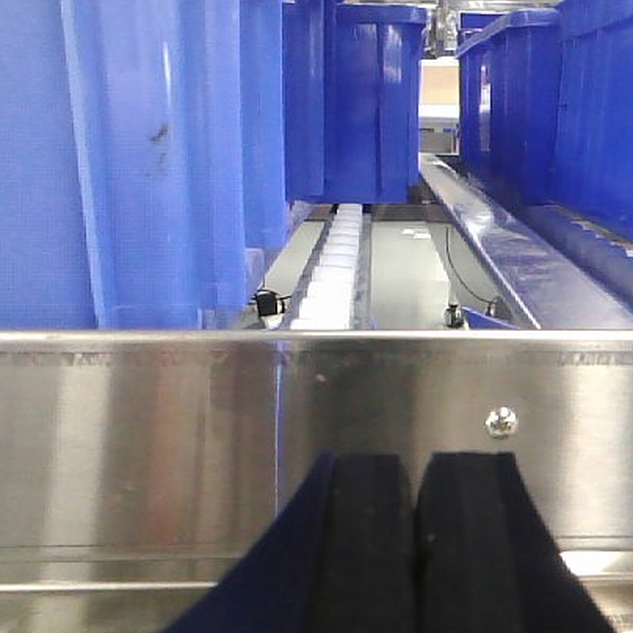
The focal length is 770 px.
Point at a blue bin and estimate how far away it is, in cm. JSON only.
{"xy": [375, 54], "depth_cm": 74.3}
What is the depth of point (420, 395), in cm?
23.0
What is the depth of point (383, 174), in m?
0.77
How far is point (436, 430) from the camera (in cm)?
23.1
